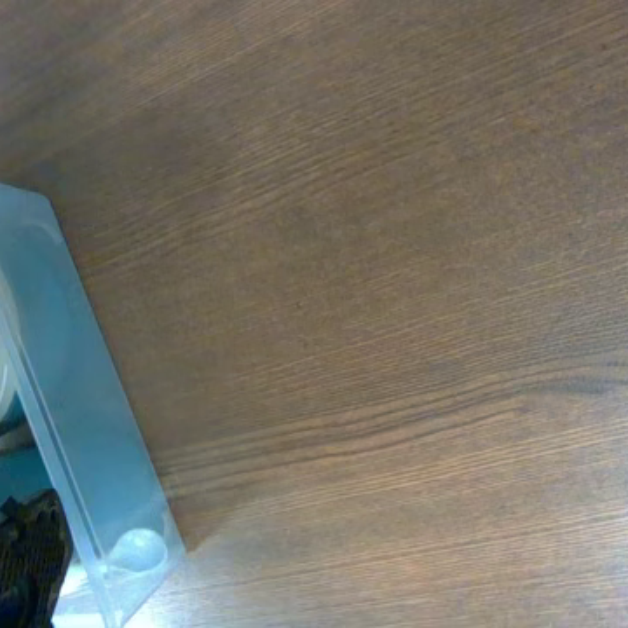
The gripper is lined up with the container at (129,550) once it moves 13.4 cm left and 21.3 cm down.
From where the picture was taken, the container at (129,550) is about 35.5 cm away.
